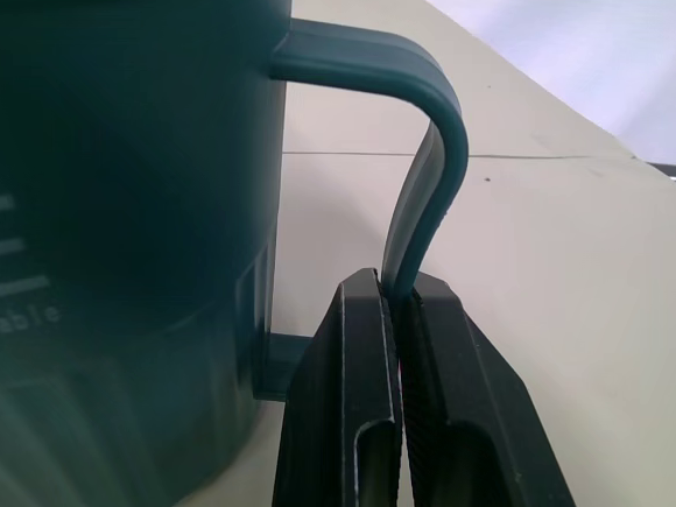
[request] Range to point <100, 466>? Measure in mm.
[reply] Around 79 millimeters.
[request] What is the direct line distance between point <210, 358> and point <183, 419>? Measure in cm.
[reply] Roughly 1.4 centimeters.
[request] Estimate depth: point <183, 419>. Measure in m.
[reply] It's roughly 0.082 meters from the lens.
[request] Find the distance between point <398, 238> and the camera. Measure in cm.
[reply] About 7.5 centimeters from the camera.
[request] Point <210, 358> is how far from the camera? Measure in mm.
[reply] About 77 millimeters from the camera.
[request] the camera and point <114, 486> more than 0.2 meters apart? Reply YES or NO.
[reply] NO.
